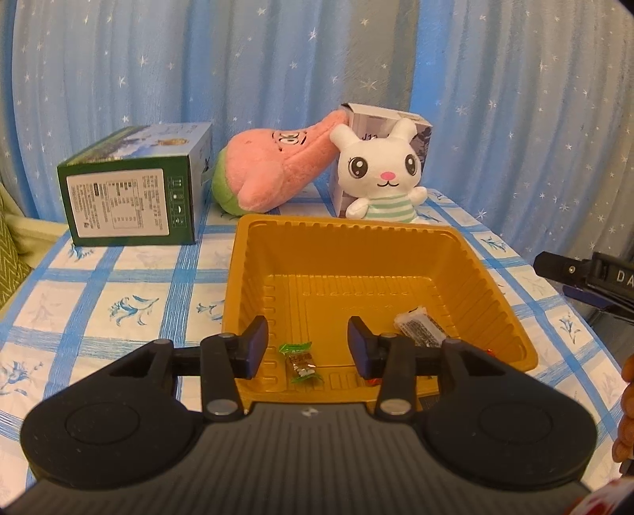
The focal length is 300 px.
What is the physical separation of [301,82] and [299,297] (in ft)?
1.75

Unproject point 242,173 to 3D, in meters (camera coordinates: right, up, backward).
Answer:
(-0.096, 0.111, -0.408)

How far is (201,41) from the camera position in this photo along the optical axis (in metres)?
0.54

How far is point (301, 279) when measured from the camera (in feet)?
1.13

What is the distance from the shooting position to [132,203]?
334mm

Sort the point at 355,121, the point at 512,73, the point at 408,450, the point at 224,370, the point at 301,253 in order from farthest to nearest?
1. the point at 512,73
2. the point at 355,121
3. the point at 301,253
4. the point at 224,370
5. the point at 408,450

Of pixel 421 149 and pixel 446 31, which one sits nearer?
pixel 421 149

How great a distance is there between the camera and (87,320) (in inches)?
9.78

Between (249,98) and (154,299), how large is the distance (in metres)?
0.52

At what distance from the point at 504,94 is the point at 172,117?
2.691ft

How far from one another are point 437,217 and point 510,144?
34.3 centimetres

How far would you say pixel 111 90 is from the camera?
56.7 centimetres

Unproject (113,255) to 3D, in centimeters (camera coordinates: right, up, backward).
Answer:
(-26.8, -0.6, -34.2)

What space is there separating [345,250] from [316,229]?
43 millimetres

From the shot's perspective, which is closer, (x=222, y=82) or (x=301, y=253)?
(x=301, y=253)

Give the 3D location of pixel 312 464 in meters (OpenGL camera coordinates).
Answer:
(0.001, -0.039, -0.044)

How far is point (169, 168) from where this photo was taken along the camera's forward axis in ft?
1.06

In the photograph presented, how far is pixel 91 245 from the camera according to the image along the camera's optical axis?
347mm

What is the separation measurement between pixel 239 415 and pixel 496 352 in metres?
0.28

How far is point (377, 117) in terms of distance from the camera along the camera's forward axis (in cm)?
40.6

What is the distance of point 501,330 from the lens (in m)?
0.24

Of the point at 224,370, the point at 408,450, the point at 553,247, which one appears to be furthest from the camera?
the point at 553,247

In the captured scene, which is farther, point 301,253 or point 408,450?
point 301,253
